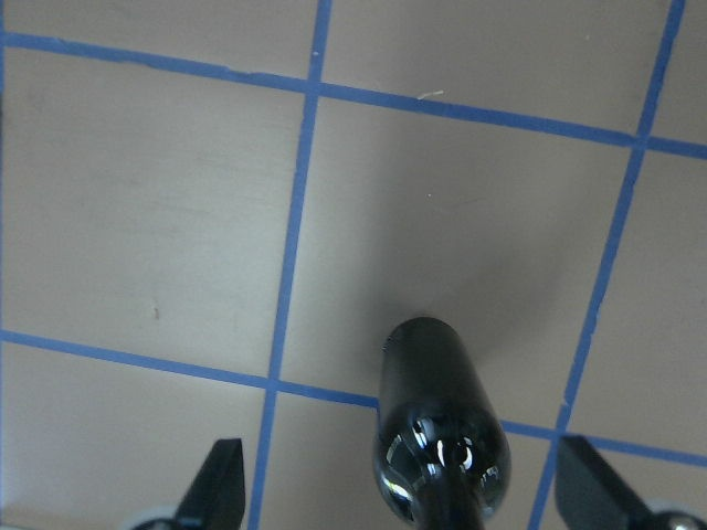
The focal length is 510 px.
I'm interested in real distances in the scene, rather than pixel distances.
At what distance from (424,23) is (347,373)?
274mm

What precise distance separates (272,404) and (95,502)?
19.6cm

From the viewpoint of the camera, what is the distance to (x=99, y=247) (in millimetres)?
412

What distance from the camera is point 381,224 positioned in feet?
1.295

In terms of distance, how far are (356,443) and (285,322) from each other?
0.121m

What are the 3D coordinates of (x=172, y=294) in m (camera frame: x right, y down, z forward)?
(-0.151, 0.025, 0.417)

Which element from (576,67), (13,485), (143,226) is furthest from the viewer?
(13,485)

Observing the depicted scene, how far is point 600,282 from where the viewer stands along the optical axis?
15.52 inches

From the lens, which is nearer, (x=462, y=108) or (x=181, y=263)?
(x=462, y=108)

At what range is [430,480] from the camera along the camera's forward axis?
0.241m

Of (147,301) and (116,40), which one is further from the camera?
(147,301)

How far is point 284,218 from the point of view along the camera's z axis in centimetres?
39.8

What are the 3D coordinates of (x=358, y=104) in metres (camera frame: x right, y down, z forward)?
(0.000, -0.118, 0.377)

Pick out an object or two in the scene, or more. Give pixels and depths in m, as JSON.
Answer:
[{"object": "bottle", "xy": [436, 432], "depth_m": 0.257}]

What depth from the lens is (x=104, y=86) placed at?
385 millimetres

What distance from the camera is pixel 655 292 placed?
0.393 meters

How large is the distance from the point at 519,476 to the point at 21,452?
0.440 metres

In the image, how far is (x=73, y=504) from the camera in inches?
18.30
